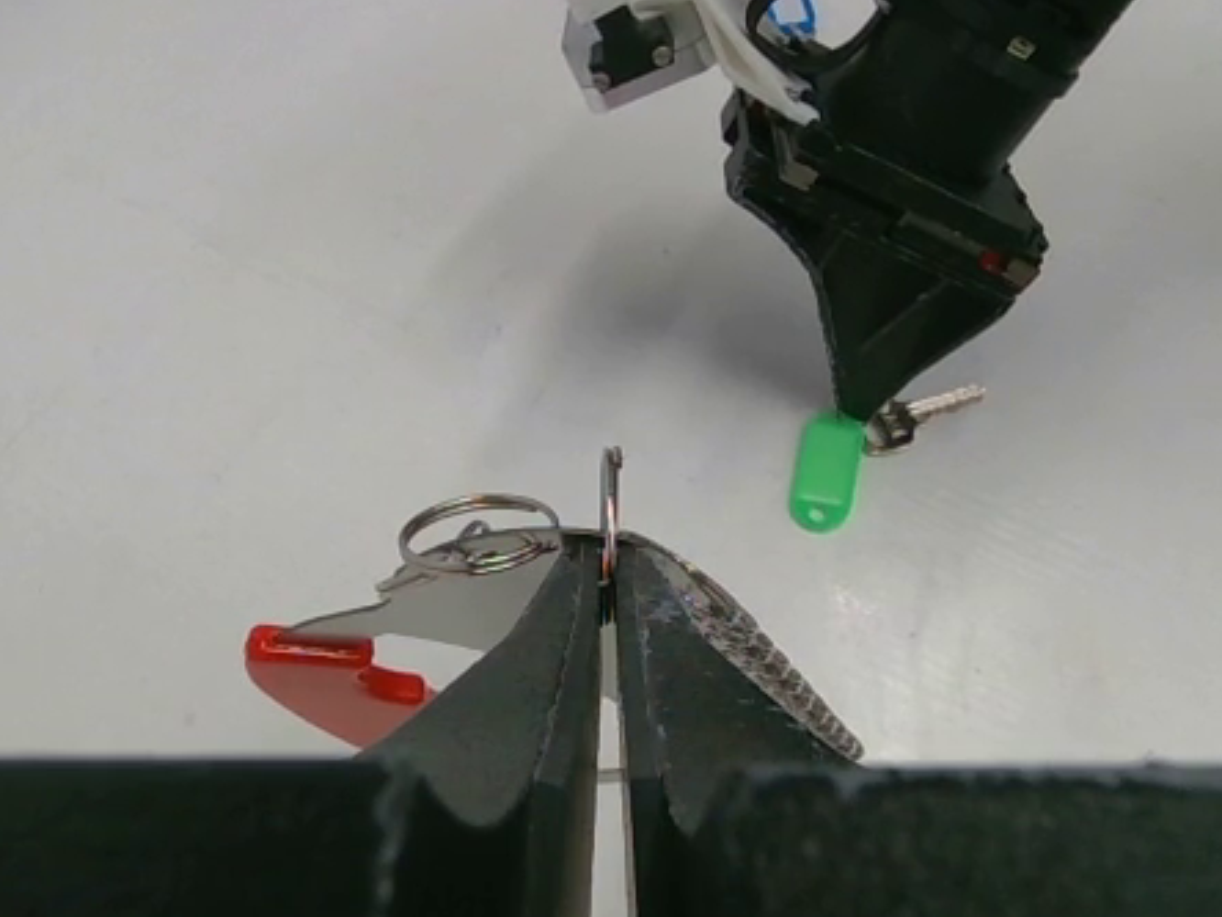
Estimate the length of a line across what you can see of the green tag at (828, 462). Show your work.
True span: about 4.6 cm
Edge pixels: (816, 531), (837, 414)
Span in pixels = sqrt((837 - 816)^2 + (531 - 414)^2) = 119 px
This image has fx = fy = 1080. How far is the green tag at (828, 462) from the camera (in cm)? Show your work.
Depth = focal length * true span / span in pixels = 1080 * 4.6 / 119 = 41.7 cm
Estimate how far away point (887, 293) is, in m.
0.342
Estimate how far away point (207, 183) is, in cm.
48.5
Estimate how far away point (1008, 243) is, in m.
0.318
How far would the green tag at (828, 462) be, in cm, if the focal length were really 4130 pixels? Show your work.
Depth = focal length * true span / span in pixels = 4130 * 4.6 / 119 = 159.6 cm
